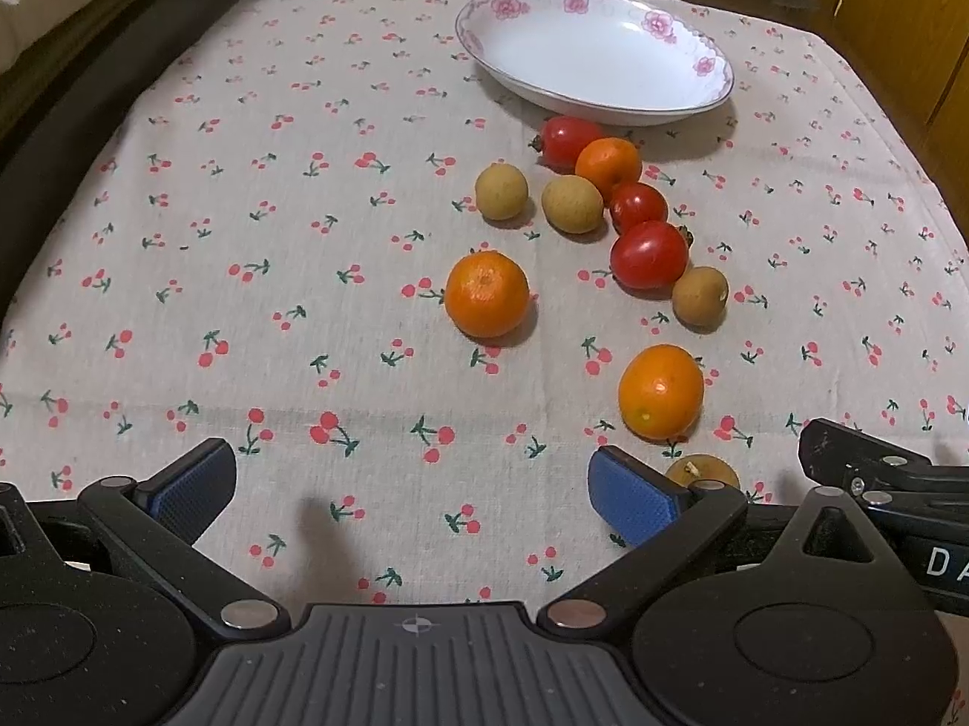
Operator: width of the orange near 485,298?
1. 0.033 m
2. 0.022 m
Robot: 1
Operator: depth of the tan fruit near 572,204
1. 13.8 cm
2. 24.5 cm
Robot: 2
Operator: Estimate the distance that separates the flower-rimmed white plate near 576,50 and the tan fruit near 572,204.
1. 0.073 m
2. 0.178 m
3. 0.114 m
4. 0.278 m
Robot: 2
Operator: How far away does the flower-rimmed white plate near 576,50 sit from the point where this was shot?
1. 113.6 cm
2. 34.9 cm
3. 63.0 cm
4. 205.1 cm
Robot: 2
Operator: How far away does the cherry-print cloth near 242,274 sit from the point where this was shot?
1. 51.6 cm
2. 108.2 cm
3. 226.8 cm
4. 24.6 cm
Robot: 4
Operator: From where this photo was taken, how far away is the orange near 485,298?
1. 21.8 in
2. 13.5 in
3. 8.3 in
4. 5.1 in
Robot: 3
